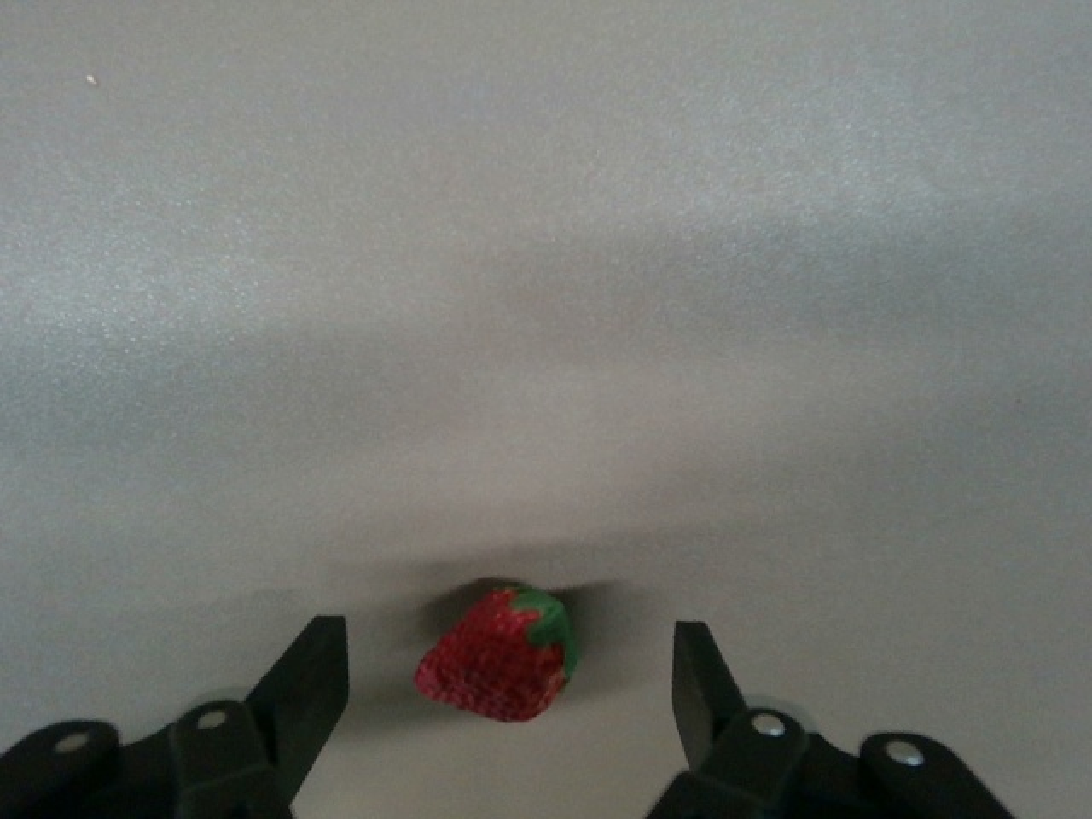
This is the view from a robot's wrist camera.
Q: Guess how far the strawberry is from the lens. Give it in mm.
A: 152
Q: What's the strawberry's width, in mm?
A: 34
